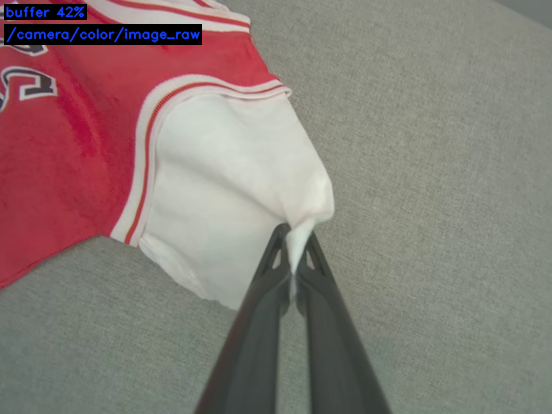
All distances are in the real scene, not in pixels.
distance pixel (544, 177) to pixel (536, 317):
4.1 inches
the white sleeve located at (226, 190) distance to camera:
5.9 inches
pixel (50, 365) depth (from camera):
6.8 inches
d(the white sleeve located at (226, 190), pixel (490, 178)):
7.5 inches
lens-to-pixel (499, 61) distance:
8.5 inches
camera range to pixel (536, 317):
7.5 inches
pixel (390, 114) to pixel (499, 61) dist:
4.5 inches
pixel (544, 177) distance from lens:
8.0 inches
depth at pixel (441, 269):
7.4 inches
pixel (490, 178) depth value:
7.8 inches
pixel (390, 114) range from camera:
7.8 inches
